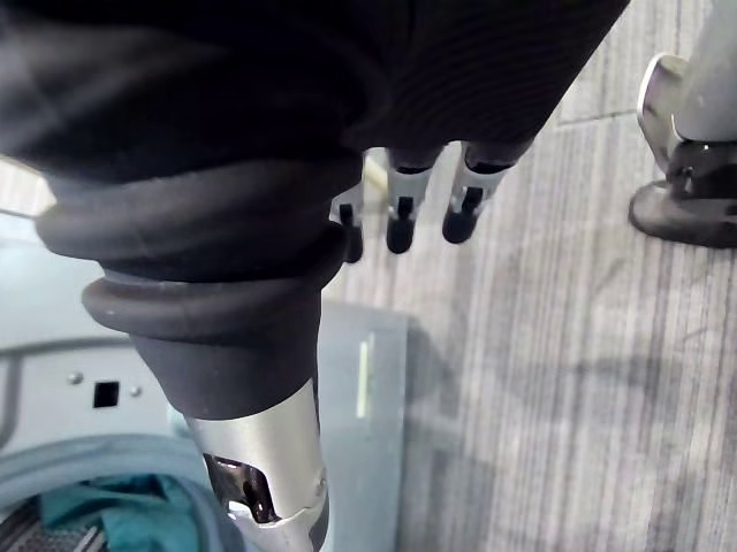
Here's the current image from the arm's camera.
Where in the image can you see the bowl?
Not in this picture

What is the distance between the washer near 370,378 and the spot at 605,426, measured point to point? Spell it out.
Twelve inches

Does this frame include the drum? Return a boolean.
True

